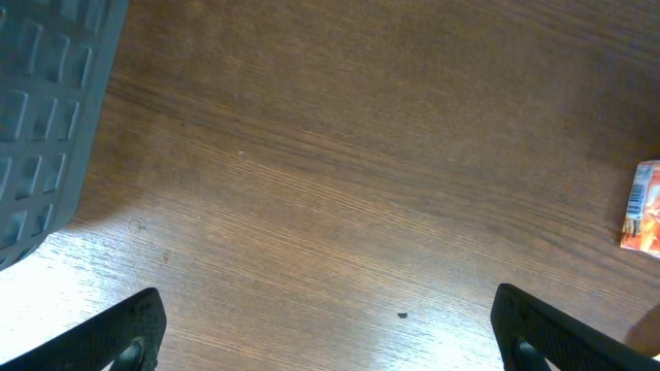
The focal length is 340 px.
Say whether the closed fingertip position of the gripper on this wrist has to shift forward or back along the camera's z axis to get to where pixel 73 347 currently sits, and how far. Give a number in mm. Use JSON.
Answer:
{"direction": "back", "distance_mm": 32}

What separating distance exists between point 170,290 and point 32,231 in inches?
4.22

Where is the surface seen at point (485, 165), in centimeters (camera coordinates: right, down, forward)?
(13.1, -1.8, 28.2)

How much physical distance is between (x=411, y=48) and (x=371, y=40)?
3.4 centimetres

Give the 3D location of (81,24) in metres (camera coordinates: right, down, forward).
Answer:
(-0.158, -0.103, 0.211)

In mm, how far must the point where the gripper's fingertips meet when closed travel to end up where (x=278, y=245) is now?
195

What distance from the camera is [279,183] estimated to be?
0.280 metres

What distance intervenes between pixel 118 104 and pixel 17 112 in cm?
9.4

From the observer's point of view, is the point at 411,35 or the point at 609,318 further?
the point at 609,318

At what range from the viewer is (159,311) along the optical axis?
94 mm

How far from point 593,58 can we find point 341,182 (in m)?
0.234

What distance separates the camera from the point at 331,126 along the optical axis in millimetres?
276

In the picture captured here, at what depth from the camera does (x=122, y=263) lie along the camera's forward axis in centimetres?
28.3

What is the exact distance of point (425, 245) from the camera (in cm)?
28.8

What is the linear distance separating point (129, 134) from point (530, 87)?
334 millimetres

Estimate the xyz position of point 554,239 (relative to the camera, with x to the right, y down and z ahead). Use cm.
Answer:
(19.6, 4.7, 29.0)

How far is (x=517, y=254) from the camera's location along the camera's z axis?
0.291 metres

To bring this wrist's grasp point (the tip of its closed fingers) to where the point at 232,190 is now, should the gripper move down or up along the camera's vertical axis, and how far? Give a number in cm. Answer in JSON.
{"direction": "up", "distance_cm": 3.1}

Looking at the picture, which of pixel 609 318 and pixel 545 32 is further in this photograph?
pixel 609 318

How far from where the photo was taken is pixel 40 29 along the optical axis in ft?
0.585

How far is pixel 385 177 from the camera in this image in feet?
0.923

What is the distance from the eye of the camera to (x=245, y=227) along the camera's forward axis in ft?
0.928

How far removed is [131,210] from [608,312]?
429 mm

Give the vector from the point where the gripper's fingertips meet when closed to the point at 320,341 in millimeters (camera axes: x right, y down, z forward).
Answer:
(-8, 104, 200)
